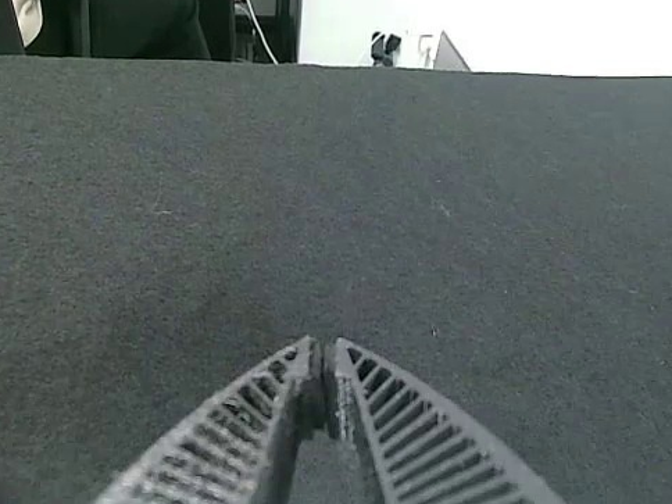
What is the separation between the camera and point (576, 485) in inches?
8.34

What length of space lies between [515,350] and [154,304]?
14.4 cm

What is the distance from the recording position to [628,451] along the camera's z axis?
0.730ft

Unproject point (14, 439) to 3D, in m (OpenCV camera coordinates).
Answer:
(-0.103, 0.060, 0.208)

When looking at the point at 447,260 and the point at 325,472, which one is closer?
the point at 325,472

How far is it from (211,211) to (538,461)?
0.568 ft

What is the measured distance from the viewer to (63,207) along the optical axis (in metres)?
0.286

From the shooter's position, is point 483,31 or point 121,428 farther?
point 483,31

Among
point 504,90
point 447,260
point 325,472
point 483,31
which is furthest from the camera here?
point 483,31

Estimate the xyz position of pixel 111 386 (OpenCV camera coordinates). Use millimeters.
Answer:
(-78, 47, 224)

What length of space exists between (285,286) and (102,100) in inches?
6.49

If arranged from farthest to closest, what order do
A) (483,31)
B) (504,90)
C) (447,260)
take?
(483,31) > (504,90) > (447,260)

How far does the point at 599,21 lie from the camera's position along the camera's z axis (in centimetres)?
113.4

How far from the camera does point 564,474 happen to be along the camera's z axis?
0.704 ft

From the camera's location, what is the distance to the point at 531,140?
1.178 feet

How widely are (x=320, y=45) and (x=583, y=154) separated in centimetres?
139.7

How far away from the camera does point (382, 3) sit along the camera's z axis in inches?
61.68

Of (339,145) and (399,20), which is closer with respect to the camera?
(339,145)

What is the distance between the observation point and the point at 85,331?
0.239 m

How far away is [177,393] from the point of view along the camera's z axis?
0.733ft

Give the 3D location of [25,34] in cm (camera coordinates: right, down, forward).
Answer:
(-29.8, -21.0, 62.4)

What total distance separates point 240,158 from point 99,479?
6.68 inches

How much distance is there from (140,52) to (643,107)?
593 mm
